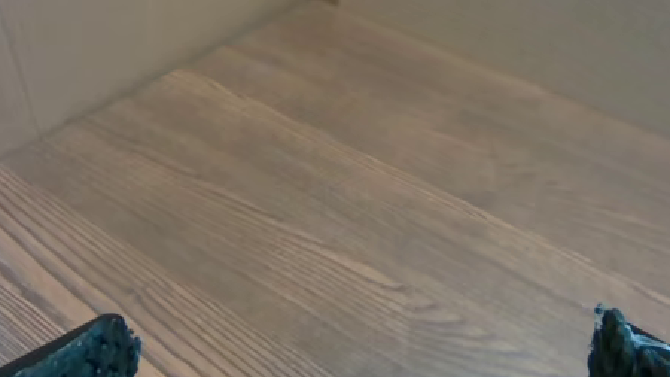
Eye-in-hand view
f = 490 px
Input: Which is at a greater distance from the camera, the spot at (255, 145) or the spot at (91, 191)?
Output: The spot at (255, 145)
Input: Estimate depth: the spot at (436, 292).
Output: Roughly 20 inches
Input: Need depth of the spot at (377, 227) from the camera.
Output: Roughly 22 inches
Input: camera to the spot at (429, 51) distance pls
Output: Roughly 35 inches
